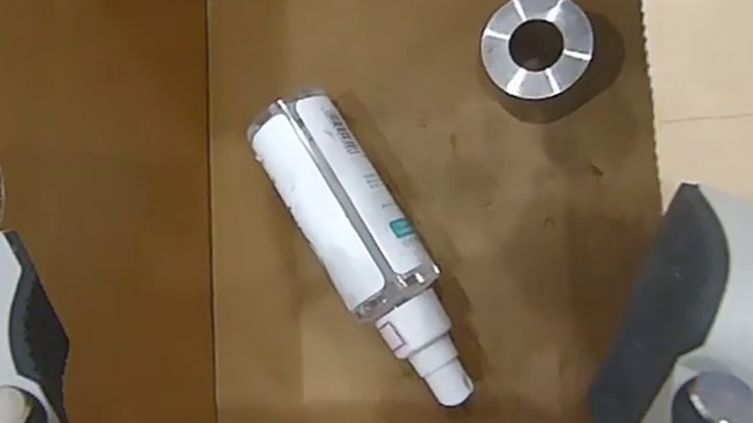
How wide is the white tube at column 346, row 225, for grasping purposes? (in inches)
roughly 1.6 inches
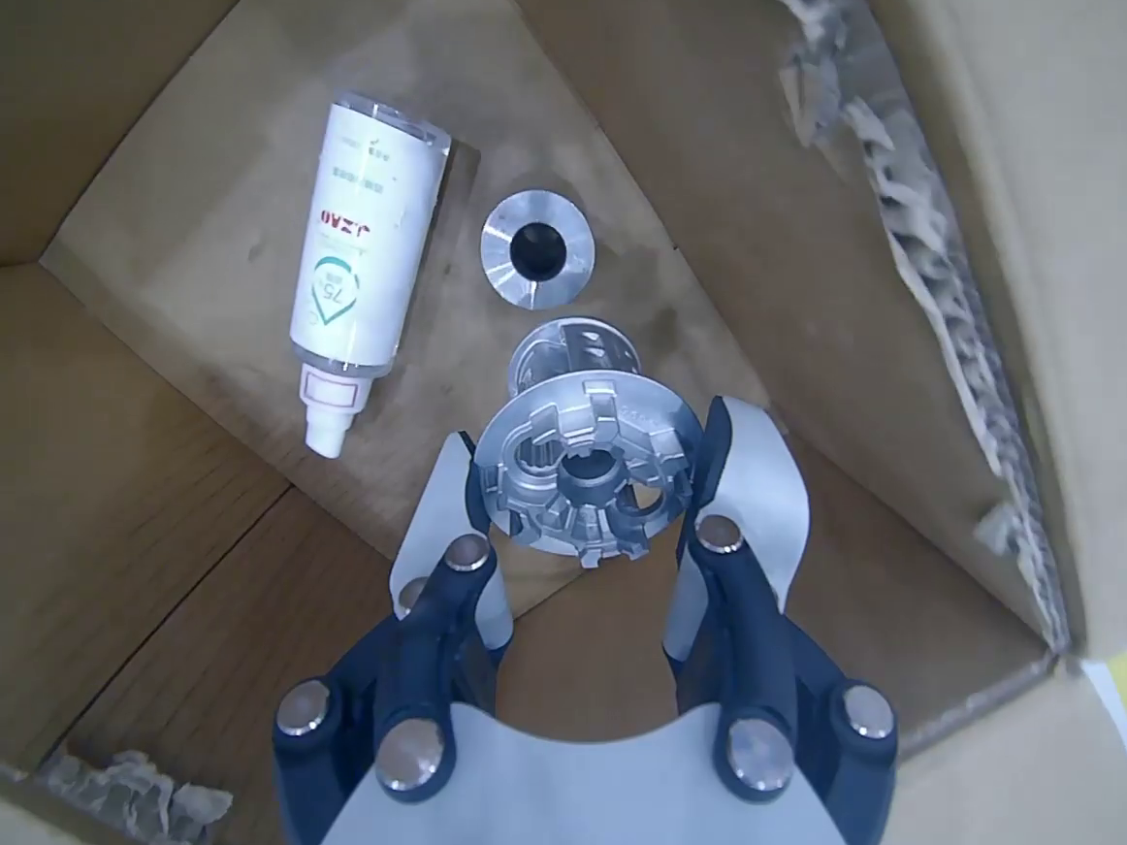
How wide is the metal bushing at column 537, row 245, for grasping purposes? (in inches)
roughly 1.8 inches
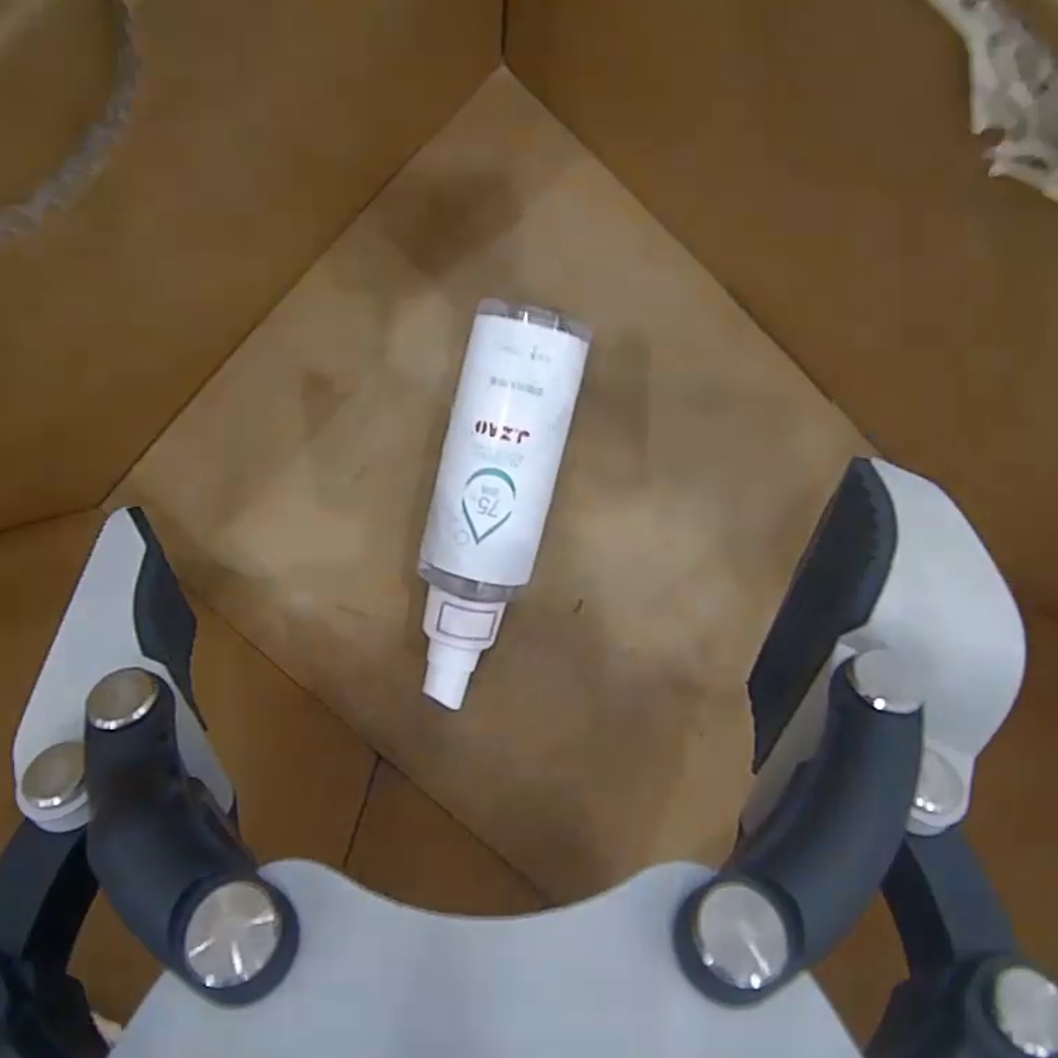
How wide is the white spray bottle at column 504, row 445, for grasping purposes? (in inches)
roughly 1.5 inches
